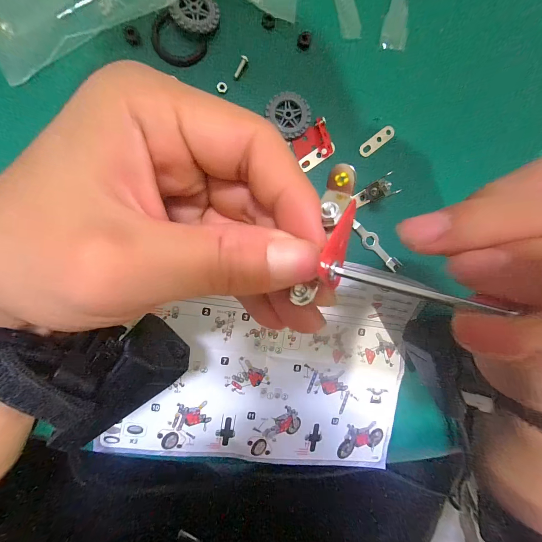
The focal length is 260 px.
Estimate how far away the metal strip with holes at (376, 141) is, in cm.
20.4
